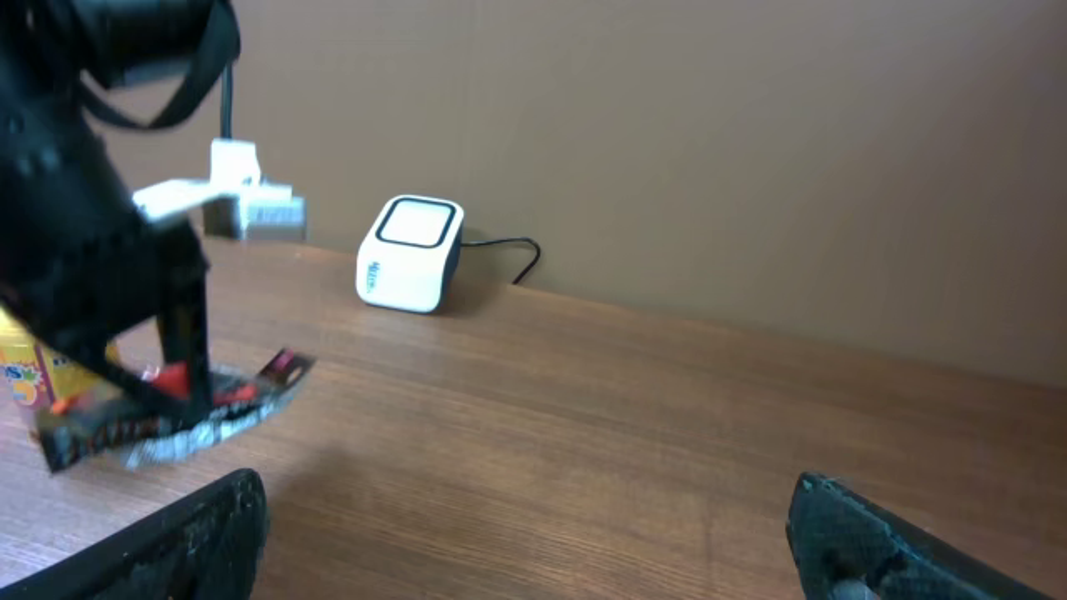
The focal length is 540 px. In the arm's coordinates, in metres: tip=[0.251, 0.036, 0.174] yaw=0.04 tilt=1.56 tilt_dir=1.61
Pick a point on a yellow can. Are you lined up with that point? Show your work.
Yellow can: pixel (45, 377)
Going straight down, the gripper lands: below the picture
Gap right in the picture ≈ -0.274 m
Gap up in the picture ≈ 0.196 m
Picture right, in the arm's axes = (cos(yaw), sin(yaw)) = (cos(0.04), sin(0.04)) = (0.999, 0.040)
Picture up, in the arm's axes = (-sin(yaw), cos(yaw)) = (-0.040, 0.999)
Move = gap right * picture right + gap up * picture up = -0.274 * (0.999, 0.040) + 0.196 * (-0.040, 0.999) = (-0.282, 0.185) m
Goal = tip + move = (0.251, 0.036) + (-0.282, 0.185) = (-0.031, 0.221) m
Distance to move = sqrt((-0.282)^2 + 0.185^2) = 0.337 m
Lined up (within 0.02 m)? 0.337 >= 0.02, so no
